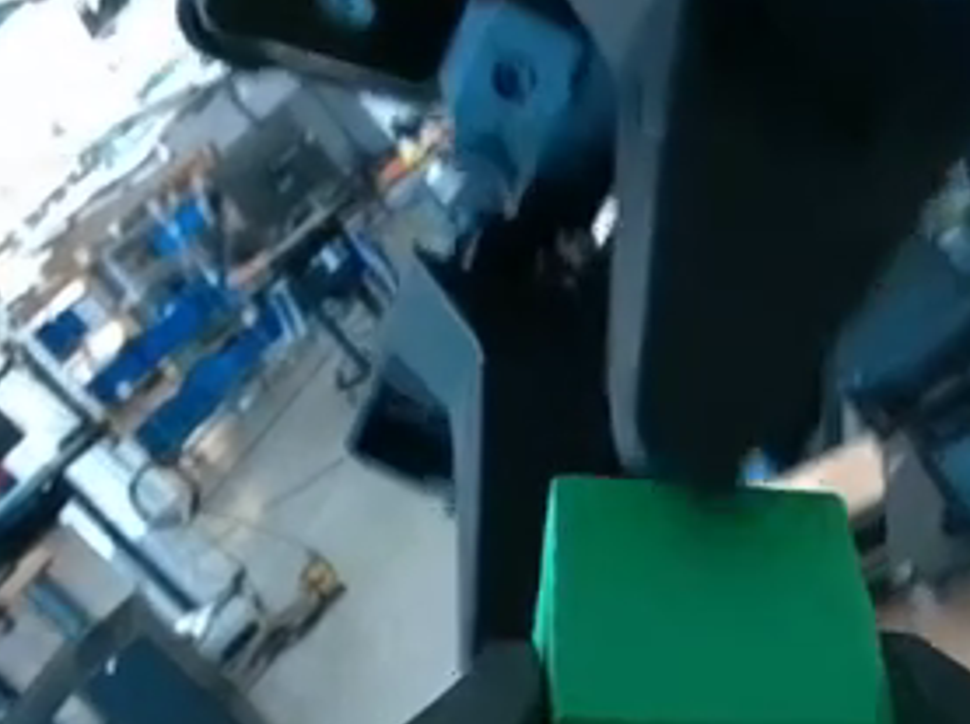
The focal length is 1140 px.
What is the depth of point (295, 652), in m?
4.08
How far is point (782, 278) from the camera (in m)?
0.11
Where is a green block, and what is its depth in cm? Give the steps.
Position in the image: (698, 620)
Edges: (548, 687), (884, 687)
Size in the image = 884 − 548 = 336 px
Real size ≈ 2.8 cm
Distance = focal length × real size ÷ size in the image = 1140 × 2.8 ÷ 336 = 9.5 cm
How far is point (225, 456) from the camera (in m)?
5.00
